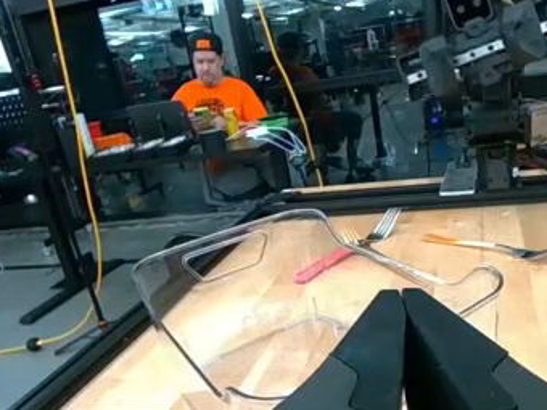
Work out how far the spot at x=211, y=211 is from the camera's viewpoint. Approx. 12.7 feet
How much farther from the camera is the spot at x=174, y=176 than the spot at x=131, y=147? Approx. 4.7 feet
what is distance of the spot at x=127, y=16 to the camera Approx. 12.2 feet
